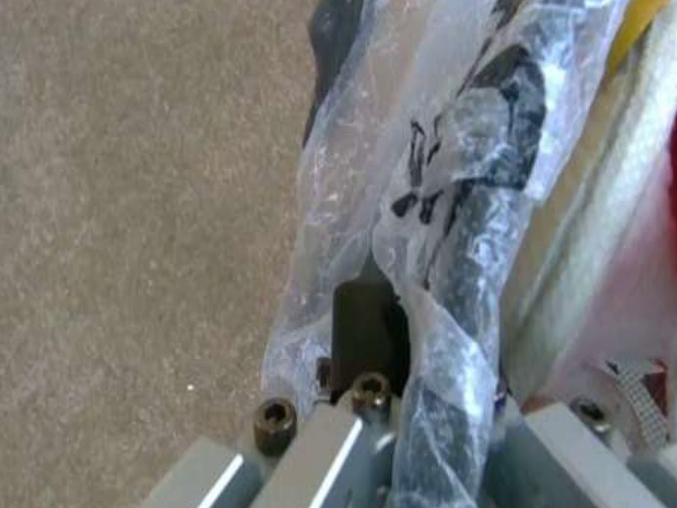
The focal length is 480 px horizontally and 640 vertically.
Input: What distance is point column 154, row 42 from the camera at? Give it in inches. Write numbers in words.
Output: nineteen inches
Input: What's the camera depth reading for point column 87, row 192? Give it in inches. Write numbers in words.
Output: seventeen inches
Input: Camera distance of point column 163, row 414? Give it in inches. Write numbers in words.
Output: fifteen inches
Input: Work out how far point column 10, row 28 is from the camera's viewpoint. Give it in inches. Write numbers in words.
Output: nineteen inches
